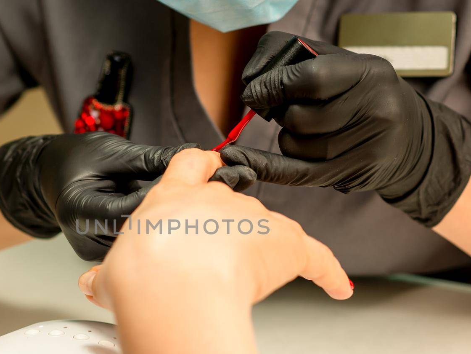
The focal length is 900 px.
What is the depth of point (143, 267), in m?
0.44
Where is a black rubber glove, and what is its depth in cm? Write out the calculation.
Position in the image: (359, 131)
Edge pixels: (244, 80), (470, 173)
Span in pixels = √((470 - 244)² + (173 - 80)²) = 244 px
Actual span ≈ 15.5 cm
Distance from the camera = focal length · actual span / span in pixels = 900 · 15.5 / 244 = 57.2 cm
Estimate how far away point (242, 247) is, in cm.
44.8
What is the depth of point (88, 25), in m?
0.77
